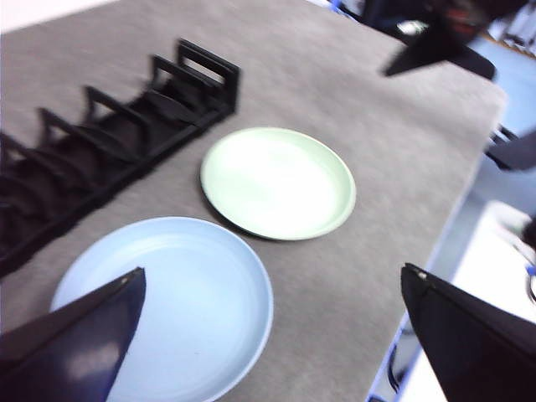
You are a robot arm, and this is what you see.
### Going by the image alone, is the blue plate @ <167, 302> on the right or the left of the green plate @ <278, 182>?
Left.

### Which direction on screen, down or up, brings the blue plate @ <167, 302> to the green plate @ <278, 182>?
Up.

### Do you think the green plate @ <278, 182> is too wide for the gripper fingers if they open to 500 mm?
No.

